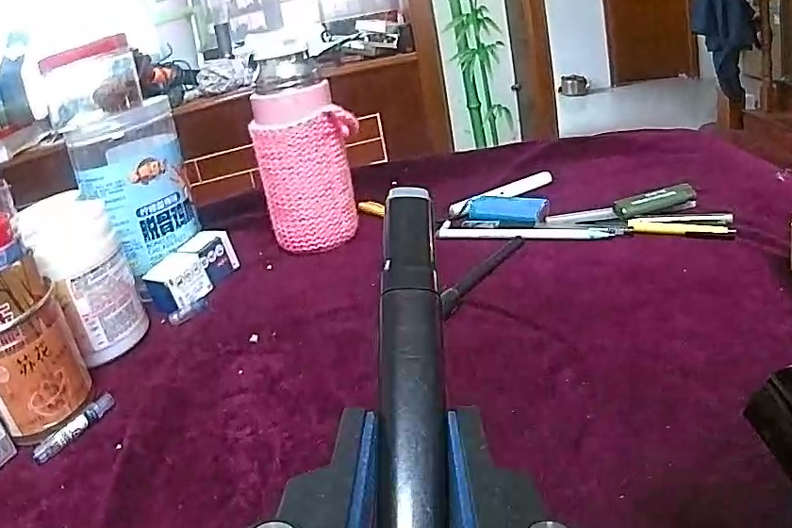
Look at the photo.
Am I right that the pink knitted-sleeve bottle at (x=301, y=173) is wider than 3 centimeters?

yep

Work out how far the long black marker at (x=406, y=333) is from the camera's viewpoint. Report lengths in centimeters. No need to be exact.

13

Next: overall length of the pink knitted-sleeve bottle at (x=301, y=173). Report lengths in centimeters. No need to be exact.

17

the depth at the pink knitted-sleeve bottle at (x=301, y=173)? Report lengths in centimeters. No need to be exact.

47

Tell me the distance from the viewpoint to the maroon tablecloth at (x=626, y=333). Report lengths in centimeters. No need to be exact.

33

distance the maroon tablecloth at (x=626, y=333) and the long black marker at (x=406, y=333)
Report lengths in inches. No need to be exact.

9

